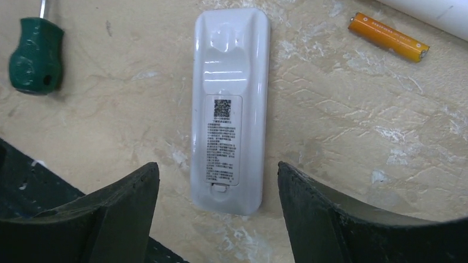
- the battery horizontal side vs hand: right
- fingers to the battery forward along the gripper's axis: 5.4 cm
